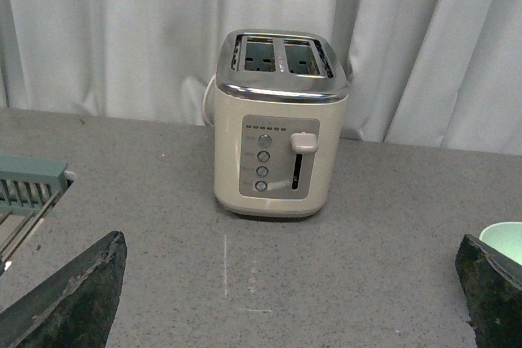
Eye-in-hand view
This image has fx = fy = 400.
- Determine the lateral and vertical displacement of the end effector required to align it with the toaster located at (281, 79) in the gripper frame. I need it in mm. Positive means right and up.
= 24, -62
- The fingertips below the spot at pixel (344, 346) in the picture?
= no
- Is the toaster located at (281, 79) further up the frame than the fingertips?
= yes
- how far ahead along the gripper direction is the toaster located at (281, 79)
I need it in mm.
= 346
